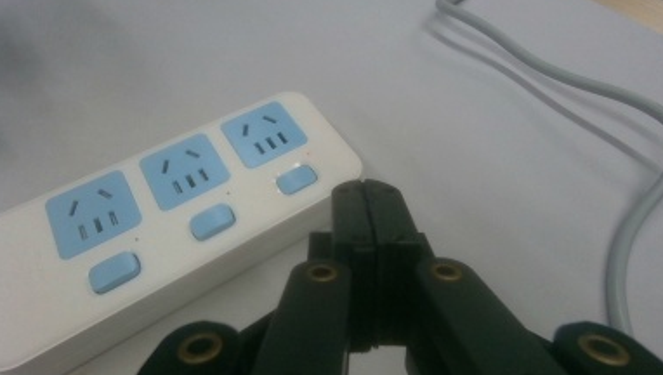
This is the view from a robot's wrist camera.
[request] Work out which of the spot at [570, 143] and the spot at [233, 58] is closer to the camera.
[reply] the spot at [570, 143]
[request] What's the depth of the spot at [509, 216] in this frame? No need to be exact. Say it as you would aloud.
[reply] twenty centimetres
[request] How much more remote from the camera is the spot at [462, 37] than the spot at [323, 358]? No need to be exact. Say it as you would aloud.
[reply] twenty-three centimetres
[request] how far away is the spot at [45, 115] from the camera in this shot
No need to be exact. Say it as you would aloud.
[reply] twenty-three centimetres
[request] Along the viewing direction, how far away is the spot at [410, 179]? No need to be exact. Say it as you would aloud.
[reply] twenty-one centimetres
